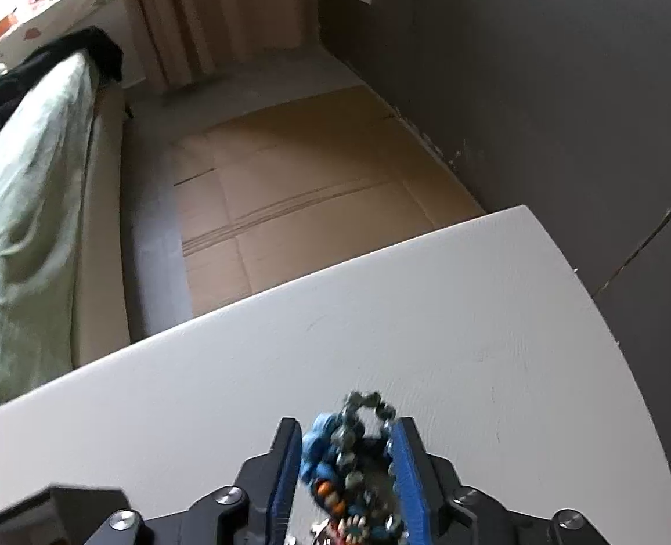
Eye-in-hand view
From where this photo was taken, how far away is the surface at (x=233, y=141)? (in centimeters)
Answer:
98.0 centimeters
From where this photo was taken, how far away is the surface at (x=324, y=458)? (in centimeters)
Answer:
13.0 centimeters
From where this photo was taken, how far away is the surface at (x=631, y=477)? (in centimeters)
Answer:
12.3 centimeters
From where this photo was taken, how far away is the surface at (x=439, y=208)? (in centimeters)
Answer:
79.7 centimeters
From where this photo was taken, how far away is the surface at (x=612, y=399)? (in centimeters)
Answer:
14.9 centimeters
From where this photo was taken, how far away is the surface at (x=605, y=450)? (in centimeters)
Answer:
13.5 centimeters
